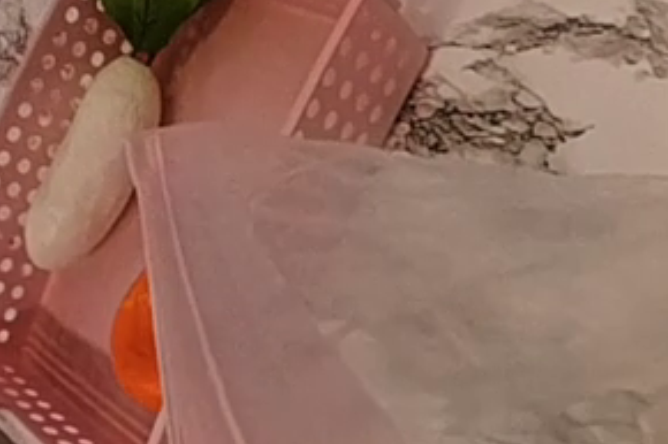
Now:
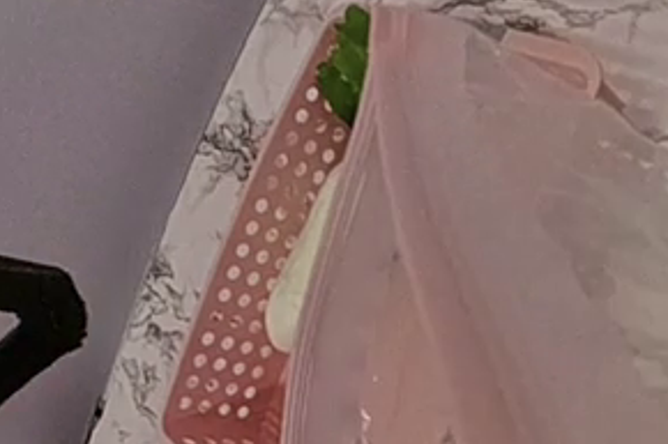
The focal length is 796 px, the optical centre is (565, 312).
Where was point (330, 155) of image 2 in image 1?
[99, 58]
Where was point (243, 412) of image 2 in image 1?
[2, 336]
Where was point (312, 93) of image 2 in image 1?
out of view
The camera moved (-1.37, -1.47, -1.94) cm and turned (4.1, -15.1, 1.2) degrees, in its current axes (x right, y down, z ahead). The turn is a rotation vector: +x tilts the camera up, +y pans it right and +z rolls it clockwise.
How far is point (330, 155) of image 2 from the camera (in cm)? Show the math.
In image 1: (99, 58)
Lens distortion: too large to triangulate
Estimated depth ≈ 48.0 cm
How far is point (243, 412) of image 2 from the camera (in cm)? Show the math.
In image 1: (2, 336)
Lens distortion: too large to triangulate
Estimated depth ≈ 49.5 cm
